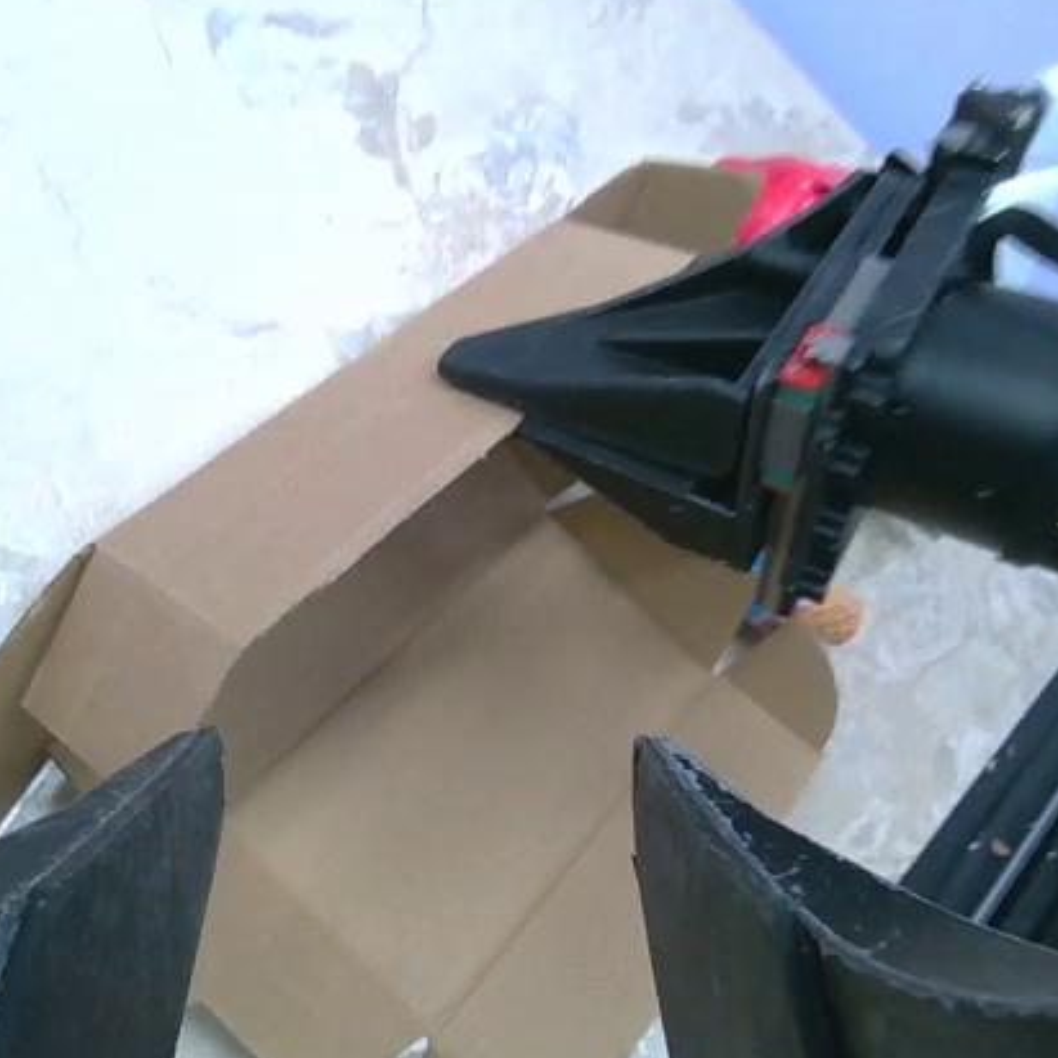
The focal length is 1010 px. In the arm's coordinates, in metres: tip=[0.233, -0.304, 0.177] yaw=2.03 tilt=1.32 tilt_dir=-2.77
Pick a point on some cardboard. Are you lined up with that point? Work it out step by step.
Cardboard: at (431, 655)
Going straight down, the gripper lands at: (257, 922)
Offset right in the picture ~ 0.051 m
Offset up in the picture ~ 0.092 m
Picture right, in the arm's axes = (cos(yaw), sin(yaw)) = (cos(2.03), sin(2.03)) = (-0.443, 0.896)
Picture up, in the arm's axes = (-sin(yaw), cos(yaw)) = (-0.896, -0.443)
Move = offset right * picture right + offset up * picture up = 0.051 * (-0.443, 0.896) + 0.092 * (-0.896, -0.443) = (-0.105, 0.005) m
Goal = tip + move = (0.233, -0.304) + (-0.105, 0.005) = (0.128, -0.299) m
Distance to move = sqrt((-0.105)**2 + 0.005**2) = 0.105 m
Lined up (within 0.02 m)? 0.105 >= 0.02, so no
